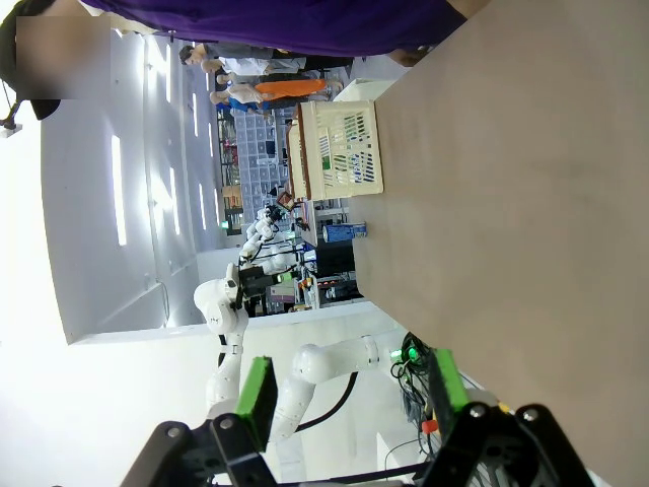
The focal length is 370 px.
| estimated depth of the point at column 243, row 123 (m) | 5.67 |
| camera range to the can near column 344, row 231 (m) | 1.06 |
| deeper object, the point at column 203, row 377 vs the point at column 154, row 171 | point at column 154, row 171 |
| camera depth of the point at column 96, row 295 (m) | 2.21 |
| range to the point at column 466, row 337 (m) | 0.59 |
| the point at column 87, row 445 camera distance (m) | 1.87 |
| camera-to-point at column 69, row 332 distance (m) | 1.78 |
